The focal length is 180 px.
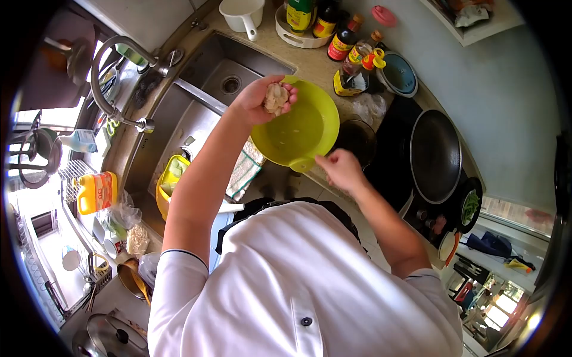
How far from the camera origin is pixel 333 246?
260 millimetres

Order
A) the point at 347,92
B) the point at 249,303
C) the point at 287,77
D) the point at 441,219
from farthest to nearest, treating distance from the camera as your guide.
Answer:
the point at 441,219 → the point at 347,92 → the point at 287,77 → the point at 249,303

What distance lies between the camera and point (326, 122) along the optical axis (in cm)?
51.8

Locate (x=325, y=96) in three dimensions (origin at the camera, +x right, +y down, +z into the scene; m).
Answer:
(0.099, -0.220, 0.465)

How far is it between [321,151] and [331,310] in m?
0.394

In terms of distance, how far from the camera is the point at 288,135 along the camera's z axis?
0.528 m

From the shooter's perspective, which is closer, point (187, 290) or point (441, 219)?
point (187, 290)

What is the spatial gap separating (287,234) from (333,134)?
1.009 ft

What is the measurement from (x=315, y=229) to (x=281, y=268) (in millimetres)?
94

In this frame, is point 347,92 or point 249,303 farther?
point 347,92

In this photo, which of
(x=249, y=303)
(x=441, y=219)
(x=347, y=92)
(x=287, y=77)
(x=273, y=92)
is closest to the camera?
(x=249, y=303)

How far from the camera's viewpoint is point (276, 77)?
0.337m

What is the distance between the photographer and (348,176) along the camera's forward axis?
359 millimetres

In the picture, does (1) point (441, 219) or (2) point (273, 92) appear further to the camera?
(1) point (441, 219)

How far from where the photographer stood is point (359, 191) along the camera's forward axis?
350mm

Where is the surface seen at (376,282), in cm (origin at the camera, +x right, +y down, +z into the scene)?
(11.4, 14.0, 19.1)

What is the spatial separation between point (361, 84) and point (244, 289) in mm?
618

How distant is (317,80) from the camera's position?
549 millimetres

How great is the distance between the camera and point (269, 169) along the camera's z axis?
136.2 centimetres

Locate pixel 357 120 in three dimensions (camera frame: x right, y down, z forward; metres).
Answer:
(0.206, -0.169, 0.508)

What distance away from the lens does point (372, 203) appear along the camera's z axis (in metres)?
0.335

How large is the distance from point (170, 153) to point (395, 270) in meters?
0.959

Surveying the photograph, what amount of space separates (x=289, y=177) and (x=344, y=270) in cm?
113.9
